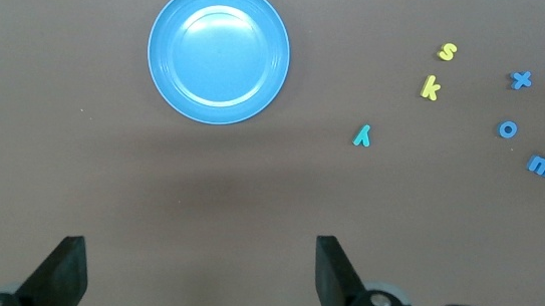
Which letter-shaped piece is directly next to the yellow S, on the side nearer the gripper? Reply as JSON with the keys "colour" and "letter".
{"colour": "yellow", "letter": "K"}
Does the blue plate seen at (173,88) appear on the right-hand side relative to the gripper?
no
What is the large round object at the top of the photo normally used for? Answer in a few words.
Serving or holding food
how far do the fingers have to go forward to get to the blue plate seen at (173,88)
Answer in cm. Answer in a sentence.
The along-axis distance from the fingertips to the blue plate seen at (173,88) works out to 40.0 cm.
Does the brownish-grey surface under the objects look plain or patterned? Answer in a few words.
Mostly plain, no printed pattern
